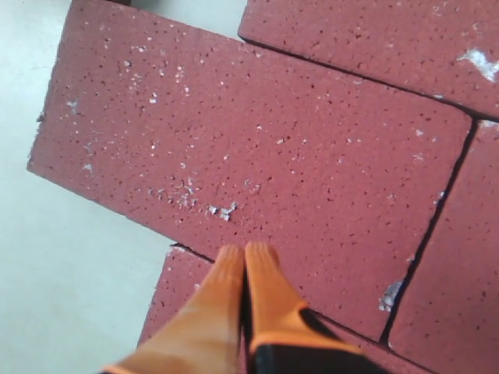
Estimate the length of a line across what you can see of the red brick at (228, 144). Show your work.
Physical size: about 23.6 cm
Opposite edges: (54, 71), (426, 228)
Size in pixels = sqrt((426 - 54)^2 + (228 - 71)^2) = 404 px
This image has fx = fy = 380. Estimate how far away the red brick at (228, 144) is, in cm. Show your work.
Distance from the camera = focal length * physical size / size in pixels = 380 * 23.6 / 404 = 22.2 cm
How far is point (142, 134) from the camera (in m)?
0.23
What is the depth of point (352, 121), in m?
0.19
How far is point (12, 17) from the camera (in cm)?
31.9
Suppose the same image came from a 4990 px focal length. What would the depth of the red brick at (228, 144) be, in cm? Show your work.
Distance from the camera = focal length * physical size / size in pixels = 4990 * 23.6 / 404 = 291.5 cm
